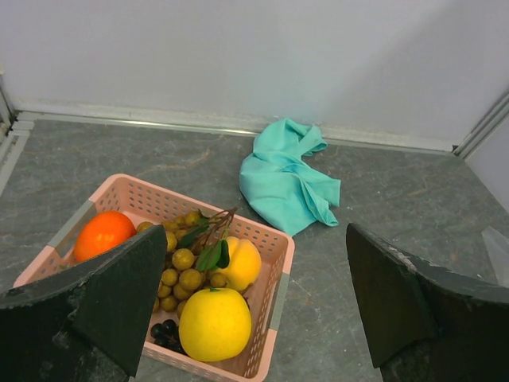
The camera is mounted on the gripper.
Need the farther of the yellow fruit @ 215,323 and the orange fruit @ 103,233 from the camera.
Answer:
the orange fruit
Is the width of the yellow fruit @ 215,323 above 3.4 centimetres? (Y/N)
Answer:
Y
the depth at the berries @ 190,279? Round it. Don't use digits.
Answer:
thirty-eight centimetres
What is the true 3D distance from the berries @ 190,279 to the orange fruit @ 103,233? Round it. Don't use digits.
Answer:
thirteen centimetres
